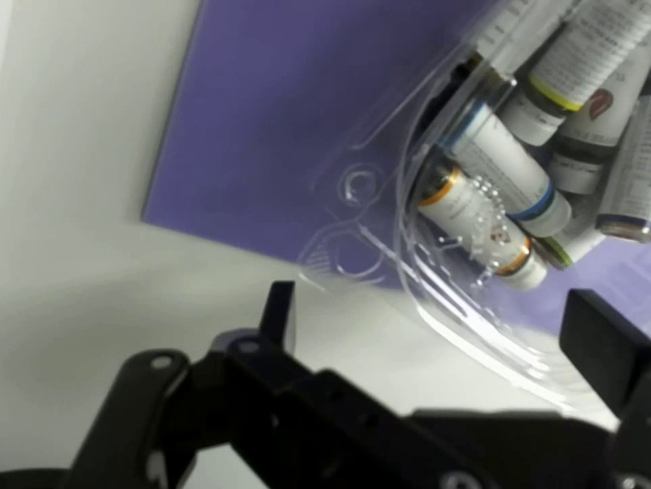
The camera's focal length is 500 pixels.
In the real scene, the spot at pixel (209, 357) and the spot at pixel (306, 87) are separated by 120 mm, point to point.
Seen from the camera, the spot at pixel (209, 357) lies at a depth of 122 mm.
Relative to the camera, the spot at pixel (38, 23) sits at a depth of 177 mm.
